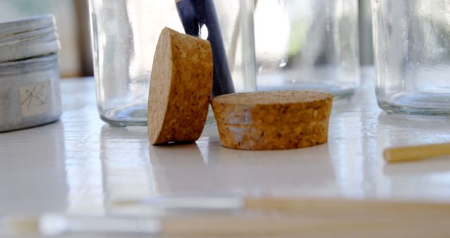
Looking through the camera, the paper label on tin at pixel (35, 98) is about 34in away.
